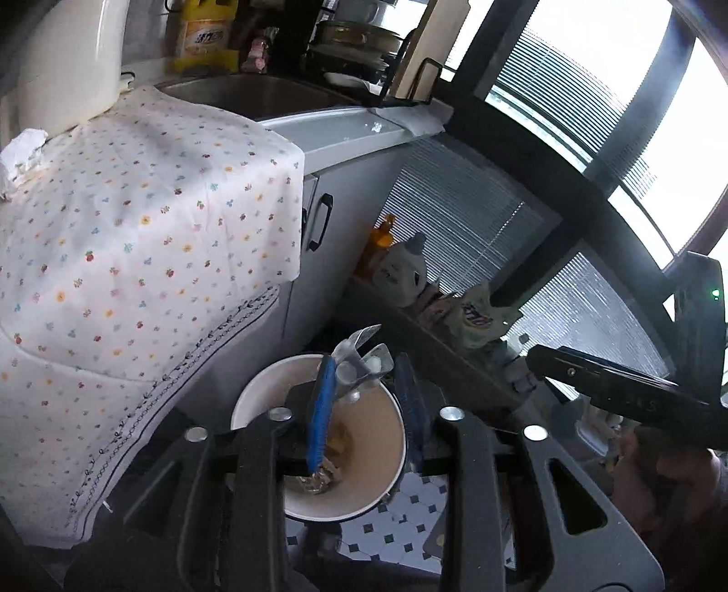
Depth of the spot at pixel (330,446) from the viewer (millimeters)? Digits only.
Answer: 499
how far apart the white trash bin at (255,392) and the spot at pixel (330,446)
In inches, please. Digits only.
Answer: 9.4
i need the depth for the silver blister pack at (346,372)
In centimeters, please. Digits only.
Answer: 13.3
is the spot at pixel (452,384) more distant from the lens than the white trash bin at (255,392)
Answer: yes
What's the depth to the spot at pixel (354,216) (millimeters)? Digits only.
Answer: 579
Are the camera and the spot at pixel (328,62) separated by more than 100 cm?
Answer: no
